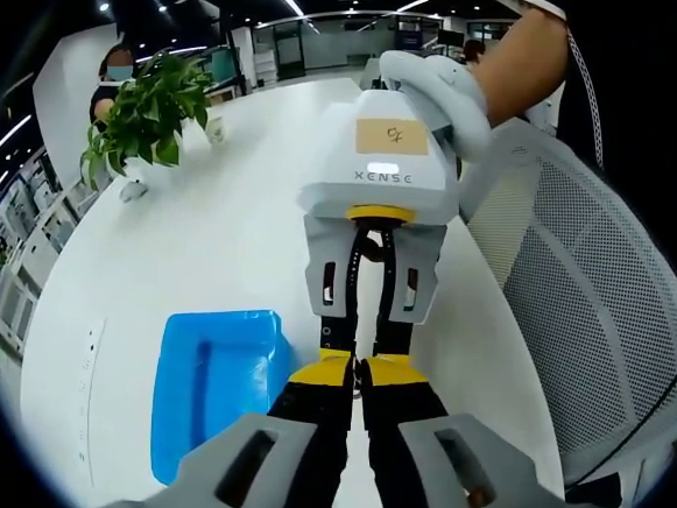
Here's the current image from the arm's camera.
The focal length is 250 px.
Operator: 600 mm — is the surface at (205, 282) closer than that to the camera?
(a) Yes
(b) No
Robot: (a) Yes
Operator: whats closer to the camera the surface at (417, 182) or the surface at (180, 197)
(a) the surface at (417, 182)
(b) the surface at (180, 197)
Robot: (a) the surface at (417, 182)
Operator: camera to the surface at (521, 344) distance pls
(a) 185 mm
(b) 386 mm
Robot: (a) 185 mm
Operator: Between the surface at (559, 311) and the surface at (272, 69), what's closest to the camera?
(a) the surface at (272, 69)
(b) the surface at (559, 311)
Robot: (b) the surface at (559, 311)
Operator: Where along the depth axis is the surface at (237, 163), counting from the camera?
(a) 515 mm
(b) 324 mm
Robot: (a) 515 mm
